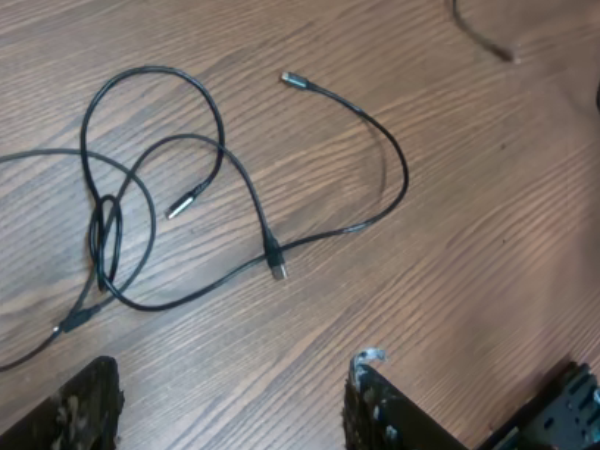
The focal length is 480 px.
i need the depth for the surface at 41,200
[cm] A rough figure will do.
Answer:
39 cm
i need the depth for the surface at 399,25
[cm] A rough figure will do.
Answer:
57 cm
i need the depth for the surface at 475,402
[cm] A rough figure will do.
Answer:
55 cm
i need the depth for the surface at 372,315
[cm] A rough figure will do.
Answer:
51 cm
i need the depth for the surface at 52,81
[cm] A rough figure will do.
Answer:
40 cm
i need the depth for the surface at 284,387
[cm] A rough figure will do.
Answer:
46 cm
